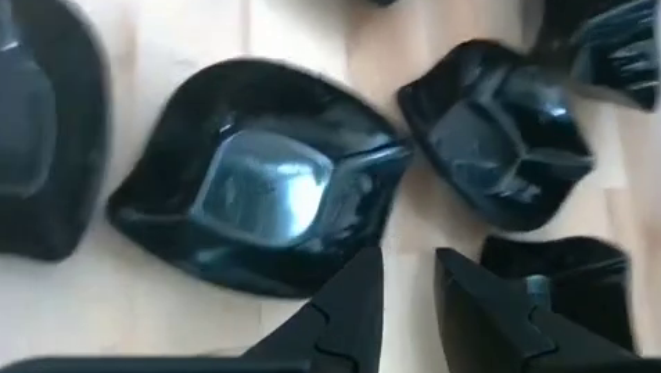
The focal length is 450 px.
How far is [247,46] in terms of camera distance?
0.195 m

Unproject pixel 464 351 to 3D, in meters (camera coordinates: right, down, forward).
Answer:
(0.025, 0.030, 0.081)

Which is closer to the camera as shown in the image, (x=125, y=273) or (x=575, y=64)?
(x=125, y=273)

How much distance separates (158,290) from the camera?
0.166 m

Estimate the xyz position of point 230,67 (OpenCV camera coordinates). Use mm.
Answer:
(-35, -42, 163)

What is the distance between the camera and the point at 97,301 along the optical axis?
0.160m

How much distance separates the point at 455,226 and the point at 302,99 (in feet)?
0.318

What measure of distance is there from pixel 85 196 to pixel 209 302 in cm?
5.6

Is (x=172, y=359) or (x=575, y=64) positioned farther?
(x=575, y=64)

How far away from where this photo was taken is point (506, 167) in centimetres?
19.7

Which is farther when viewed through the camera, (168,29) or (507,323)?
(168,29)

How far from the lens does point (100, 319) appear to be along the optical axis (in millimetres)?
160

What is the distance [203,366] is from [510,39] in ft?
0.851

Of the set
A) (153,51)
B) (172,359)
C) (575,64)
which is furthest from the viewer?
(575,64)

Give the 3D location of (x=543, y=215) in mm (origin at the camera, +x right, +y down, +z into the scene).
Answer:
(98, 13, 198)

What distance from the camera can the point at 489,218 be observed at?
195mm

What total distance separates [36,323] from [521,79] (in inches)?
8.19

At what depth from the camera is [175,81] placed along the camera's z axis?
182 mm

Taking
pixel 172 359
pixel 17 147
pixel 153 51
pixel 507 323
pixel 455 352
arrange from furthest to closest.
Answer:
pixel 153 51, pixel 17 147, pixel 455 352, pixel 507 323, pixel 172 359

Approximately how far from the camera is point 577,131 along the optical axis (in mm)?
202

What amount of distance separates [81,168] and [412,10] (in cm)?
16.7

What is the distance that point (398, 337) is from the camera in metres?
0.191

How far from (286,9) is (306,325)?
17.0 cm
